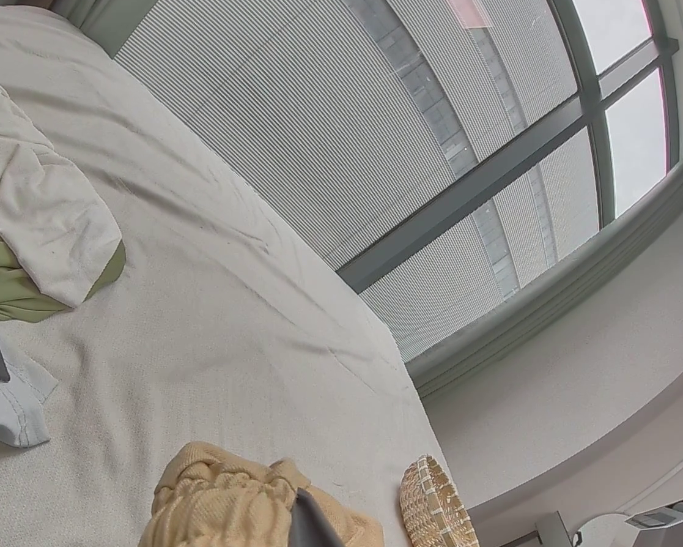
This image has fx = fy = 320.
1. Give me the depth of the surface at [381, 440]. In cm, please. Round it. Answer in a sentence.
In camera coordinates, the surface at [381, 440] has a depth of 63 cm.
2. Estimate the camera's range to the surface at [489, 364]. In cm, please. Round it. Answer in a sentence.
The surface at [489, 364] appears at a camera distance of 195 cm.
3. Which is nearer to us in this shot, the surface at [151, 244] or the surface at [70, 196]? Answer in a sentence.
Of the two, the surface at [151, 244] and the surface at [70, 196], the one nearest the camera is the surface at [70, 196].
4. Estimate the distance between the camera and the surface at [7, 113]. In cm, please. Round it. Answer in a sentence.
Along the camera's viewing axis, the surface at [7, 113] is 18 cm out.
5. i need the depth for the surface at [215, 76]
In cm, please. Round it. Answer in a sentence.
Along the camera's viewing axis, the surface at [215, 76] is 97 cm out.
